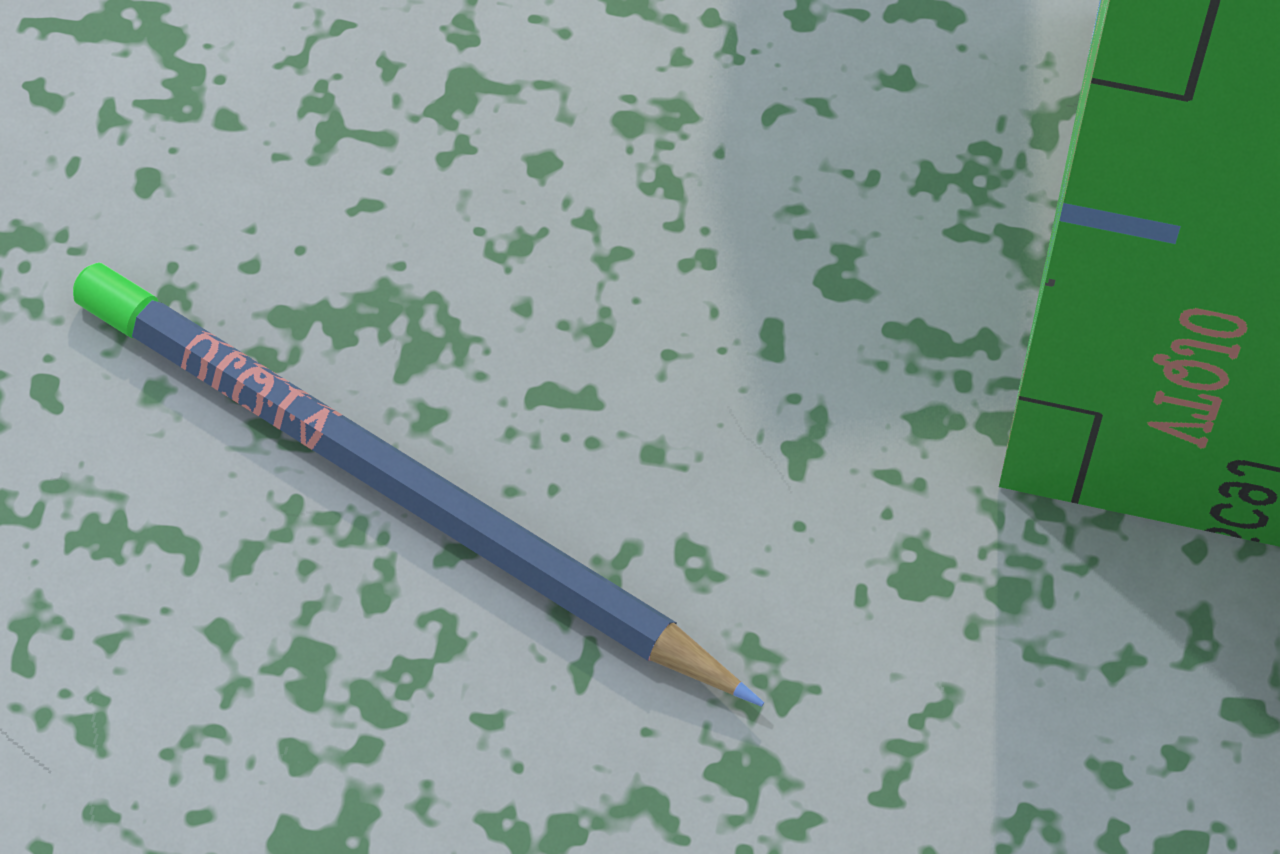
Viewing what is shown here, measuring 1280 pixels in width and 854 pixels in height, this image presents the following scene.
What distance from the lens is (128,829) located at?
0.406 m

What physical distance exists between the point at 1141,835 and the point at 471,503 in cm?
11.4

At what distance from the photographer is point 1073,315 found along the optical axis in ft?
1.273

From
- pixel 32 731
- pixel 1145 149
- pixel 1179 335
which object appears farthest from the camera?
pixel 32 731

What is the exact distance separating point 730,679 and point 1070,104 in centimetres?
12.8

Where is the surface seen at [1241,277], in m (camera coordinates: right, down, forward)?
(0.082, -0.020, 0.371)

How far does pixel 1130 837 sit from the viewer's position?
0.405 m

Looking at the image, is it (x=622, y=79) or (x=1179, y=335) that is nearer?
(x=1179, y=335)

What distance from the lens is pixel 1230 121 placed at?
13.52 inches

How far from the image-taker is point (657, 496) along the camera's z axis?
434mm

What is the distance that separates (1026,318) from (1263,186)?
0.100 metres

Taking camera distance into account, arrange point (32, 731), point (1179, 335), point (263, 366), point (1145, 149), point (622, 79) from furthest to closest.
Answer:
1. point (622, 79)
2. point (263, 366)
3. point (32, 731)
4. point (1179, 335)
5. point (1145, 149)

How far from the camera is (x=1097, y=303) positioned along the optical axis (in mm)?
384

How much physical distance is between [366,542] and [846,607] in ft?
0.249

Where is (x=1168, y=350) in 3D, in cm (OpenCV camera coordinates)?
(7.5, -1.1, 39.0)

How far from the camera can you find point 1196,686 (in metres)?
0.417

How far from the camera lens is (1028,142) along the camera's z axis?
469mm

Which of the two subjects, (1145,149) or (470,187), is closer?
(1145,149)

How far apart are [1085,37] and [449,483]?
14.3 cm

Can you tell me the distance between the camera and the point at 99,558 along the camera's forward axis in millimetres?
429

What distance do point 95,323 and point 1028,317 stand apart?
154mm

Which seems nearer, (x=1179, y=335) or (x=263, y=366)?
(x=1179, y=335)

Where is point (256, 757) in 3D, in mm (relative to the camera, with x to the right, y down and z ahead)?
(-58, 50, 412)
